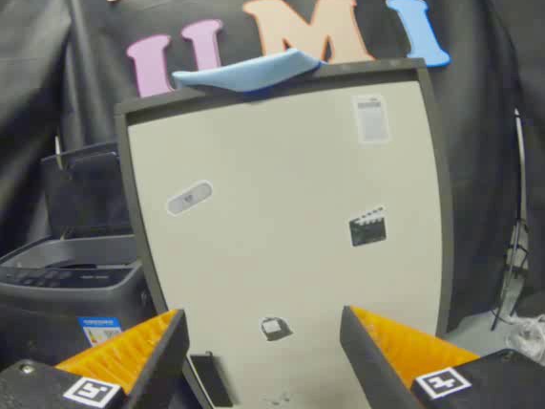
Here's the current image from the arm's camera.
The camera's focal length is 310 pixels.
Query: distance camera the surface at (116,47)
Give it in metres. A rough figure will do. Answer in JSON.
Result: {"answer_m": 0.76}
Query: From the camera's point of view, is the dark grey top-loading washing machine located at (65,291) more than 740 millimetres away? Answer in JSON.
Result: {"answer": false}
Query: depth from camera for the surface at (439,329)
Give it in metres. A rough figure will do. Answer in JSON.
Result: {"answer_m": 0.33}
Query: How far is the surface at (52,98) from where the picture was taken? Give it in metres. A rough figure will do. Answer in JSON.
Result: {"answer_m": 0.73}
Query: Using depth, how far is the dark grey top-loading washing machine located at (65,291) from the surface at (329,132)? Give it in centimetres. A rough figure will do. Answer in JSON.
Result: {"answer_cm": 38}
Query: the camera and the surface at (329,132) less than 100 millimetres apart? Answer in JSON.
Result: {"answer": false}
